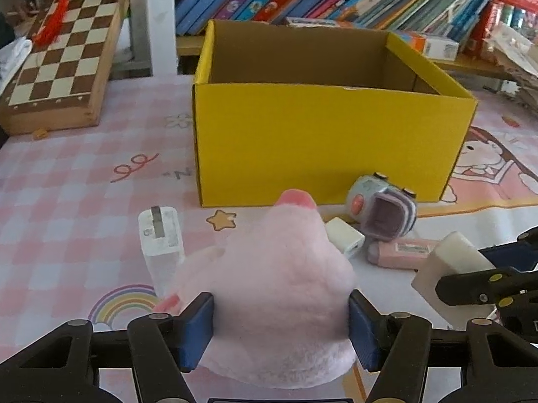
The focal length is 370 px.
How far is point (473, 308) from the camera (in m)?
0.183
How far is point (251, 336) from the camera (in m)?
0.129
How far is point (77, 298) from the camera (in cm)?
24.4
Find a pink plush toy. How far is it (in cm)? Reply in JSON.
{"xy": [281, 289], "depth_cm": 12.9}
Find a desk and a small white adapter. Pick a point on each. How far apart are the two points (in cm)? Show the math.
Desk: pixel (57, 204), depth ≈ 31.6 cm
Small white adapter: pixel (345, 235), depth ≈ 28.4 cm
Difference across the image ≈ 27.0 cm
Depth difference = 31.6 − 28.4 = 3.2 cm
Total distance = √(difference across the image² + depth difference²) = √(27.0² + 3.2²) = 27.2 cm
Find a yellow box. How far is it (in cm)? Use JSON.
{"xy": [322, 145], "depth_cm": 29.8}
